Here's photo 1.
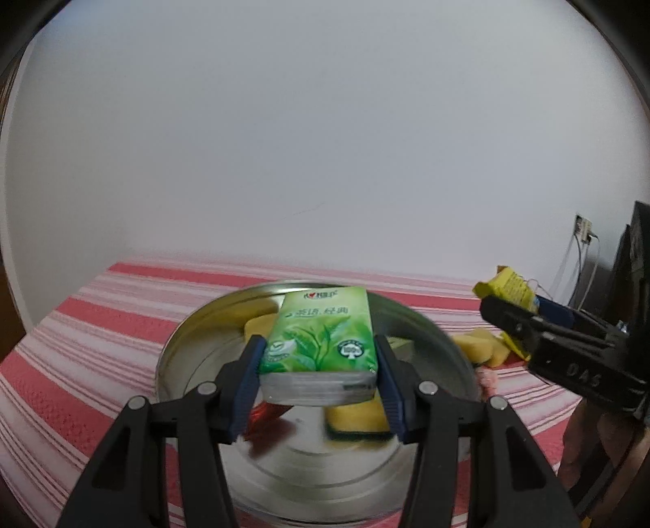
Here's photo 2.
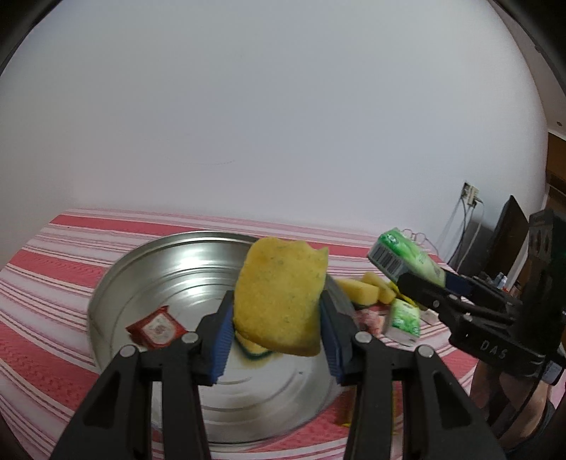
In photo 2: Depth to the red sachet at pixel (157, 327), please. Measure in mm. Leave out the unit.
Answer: 172
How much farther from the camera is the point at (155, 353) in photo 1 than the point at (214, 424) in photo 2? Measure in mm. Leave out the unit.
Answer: 115
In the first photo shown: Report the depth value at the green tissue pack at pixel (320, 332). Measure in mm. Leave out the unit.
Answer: 119
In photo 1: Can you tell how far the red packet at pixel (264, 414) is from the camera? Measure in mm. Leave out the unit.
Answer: 169
